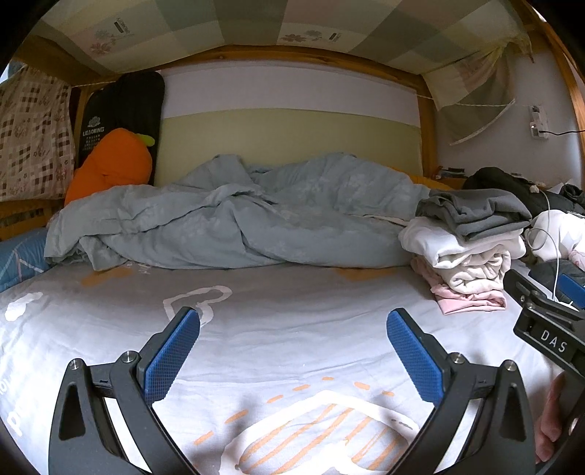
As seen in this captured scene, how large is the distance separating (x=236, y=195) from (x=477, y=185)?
856 mm

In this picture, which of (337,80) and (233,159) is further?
(337,80)

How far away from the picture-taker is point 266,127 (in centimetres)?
95.3

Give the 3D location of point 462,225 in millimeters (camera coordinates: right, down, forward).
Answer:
(239, -25, 247)

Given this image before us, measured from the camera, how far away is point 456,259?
257 millimetres

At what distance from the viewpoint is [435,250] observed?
10.17 inches

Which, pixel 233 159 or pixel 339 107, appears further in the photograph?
pixel 339 107

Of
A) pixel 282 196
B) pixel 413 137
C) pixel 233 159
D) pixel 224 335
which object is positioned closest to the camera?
pixel 224 335

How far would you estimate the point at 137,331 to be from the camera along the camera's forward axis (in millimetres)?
236

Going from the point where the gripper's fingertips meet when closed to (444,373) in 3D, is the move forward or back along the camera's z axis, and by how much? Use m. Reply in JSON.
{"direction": "back", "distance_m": 0.077}

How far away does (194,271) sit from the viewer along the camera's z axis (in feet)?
1.530

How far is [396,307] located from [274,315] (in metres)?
0.182

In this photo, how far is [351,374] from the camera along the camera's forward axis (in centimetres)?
18.8

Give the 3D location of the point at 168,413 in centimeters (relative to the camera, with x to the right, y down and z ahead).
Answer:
(-10.2, 14.1, 12.5)

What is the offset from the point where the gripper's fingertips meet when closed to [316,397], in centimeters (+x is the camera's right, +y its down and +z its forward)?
(2.2, 10.0, 3.2)

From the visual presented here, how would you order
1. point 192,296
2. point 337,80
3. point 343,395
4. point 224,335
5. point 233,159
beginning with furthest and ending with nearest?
1. point 337,80
2. point 233,159
3. point 192,296
4. point 224,335
5. point 343,395

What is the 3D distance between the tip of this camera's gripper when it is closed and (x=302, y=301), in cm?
21.7

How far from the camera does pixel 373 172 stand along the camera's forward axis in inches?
29.83

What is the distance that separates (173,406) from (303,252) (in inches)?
15.00

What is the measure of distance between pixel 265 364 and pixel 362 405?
104 mm

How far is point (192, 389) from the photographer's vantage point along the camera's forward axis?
158 millimetres

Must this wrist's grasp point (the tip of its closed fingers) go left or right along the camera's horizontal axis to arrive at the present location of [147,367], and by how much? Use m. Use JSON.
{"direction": "left", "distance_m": 0.050}

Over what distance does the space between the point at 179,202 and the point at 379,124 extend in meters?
1.076

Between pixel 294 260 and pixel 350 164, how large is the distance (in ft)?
1.735

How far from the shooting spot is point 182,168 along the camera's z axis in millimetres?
919

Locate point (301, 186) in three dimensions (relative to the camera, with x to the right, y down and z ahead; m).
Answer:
(0.037, -0.200, 0.774)

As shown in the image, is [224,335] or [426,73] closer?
[224,335]
